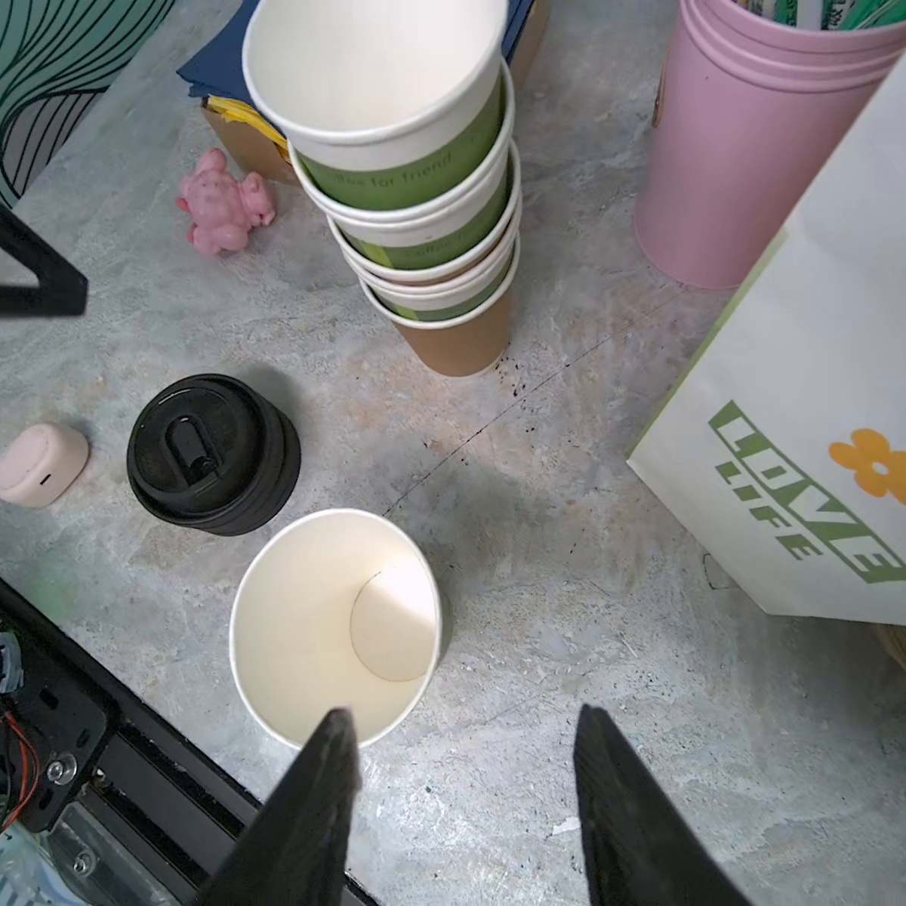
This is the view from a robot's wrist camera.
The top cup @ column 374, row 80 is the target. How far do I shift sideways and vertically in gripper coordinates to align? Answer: Left: 0.030 m and up: 0.116 m
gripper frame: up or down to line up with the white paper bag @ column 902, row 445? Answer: Up
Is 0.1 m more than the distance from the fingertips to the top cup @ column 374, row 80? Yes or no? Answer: No
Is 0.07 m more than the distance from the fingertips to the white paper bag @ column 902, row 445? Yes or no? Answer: No
